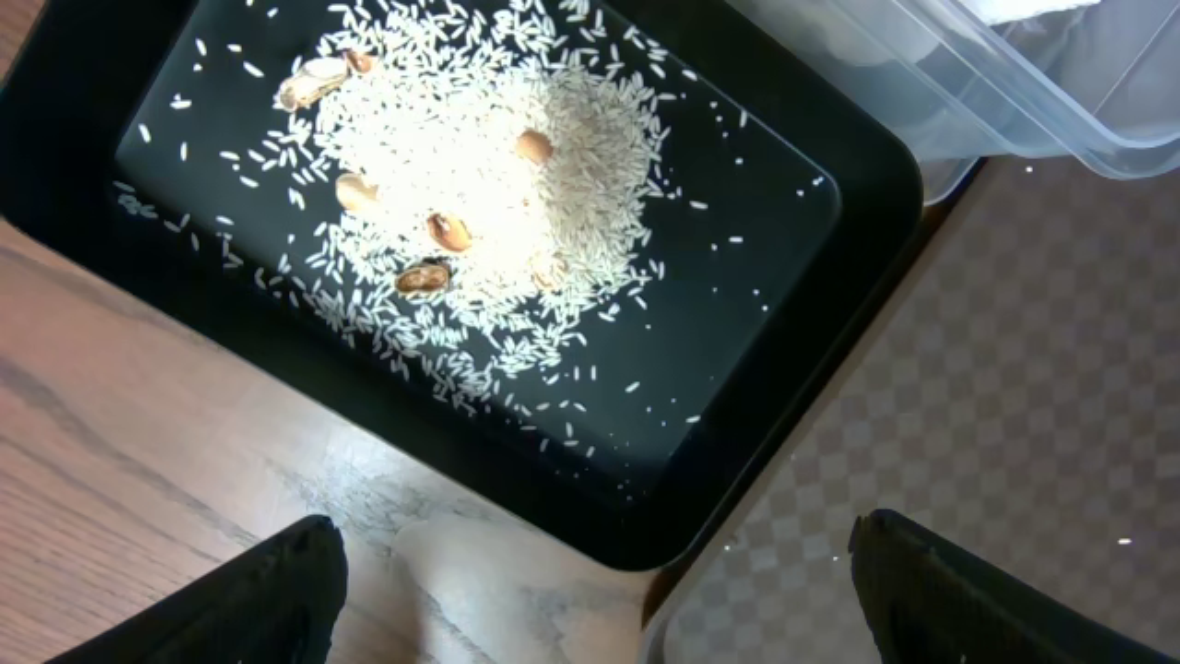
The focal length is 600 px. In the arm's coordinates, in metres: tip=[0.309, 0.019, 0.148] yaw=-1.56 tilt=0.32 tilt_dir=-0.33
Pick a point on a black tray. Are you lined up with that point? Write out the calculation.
Black tray: at (740, 358)
Spot straight below the gripper: (550, 357)
Error right in the picture ≈ 0.081 m
Error up in the picture ≈ -0.001 m
Picture right, in the arm's axes = (cos(yaw), sin(yaw)) = (cos(-1.56), sin(-1.56)) = (0.011, -1.000)
Picture up, in the arm's axes = (-sin(yaw), cos(yaw)) = (1.000, 0.011)
Move = error right × picture right + error up × picture up = 0.081 × (0.011, -1.000) + (-0.001) × (1.000, 0.011) = (0.000, -0.081) m
New position = tip + move = (0.309, 0.019) + (0.000, -0.081) = (0.309, -0.062) m
Distance to move = √(0.000² + (-0.081)²) = 0.081 m
Lined up (within 0.02 m)? 0.081 ≥ 0.02, so no
